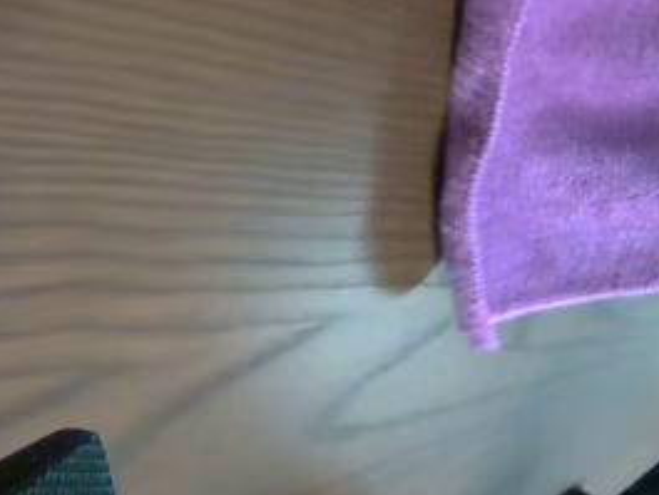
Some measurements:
- In this picture, how far from the camera is the spot at pixel column 389, row 175? I need it in cm. Don't use digits.
- Twenty-eight centimetres.
- Check which of the spot at pixel column 612, row 264 and the spot at pixel column 138, row 100 is farther from the camera.
- The spot at pixel column 612, row 264.
- Which is closer to where the photo was taken from, the spot at pixel column 63, row 409 or the spot at pixel column 110, row 26?
- The spot at pixel column 110, row 26.
- Let me know the depth of the spot at pixel column 346, row 324. I need it in cm. Don't use digits.
- Thirty centimetres.
- Range to the spot at pixel column 324, row 125? I need it in cm. Don't use digits.
- Twenty-four centimetres.
- Distance of the spot at pixel column 138, row 100 relative to the spot at pixel column 63, row 409? I need it in cm. Don't use digits.
- Eight centimetres.
- How far apart are the spot at pixel column 346, row 324 and the spot at pixel column 110, row 26 in real space, point to point? I need it in cm. Don't use digits.
- Fifteen centimetres.
- Estimate the true distance between the spot at pixel column 612, row 264 and the spot at pixel column 324, row 125. I need it in cm. Don't use digits.
- Fourteen centimetres.
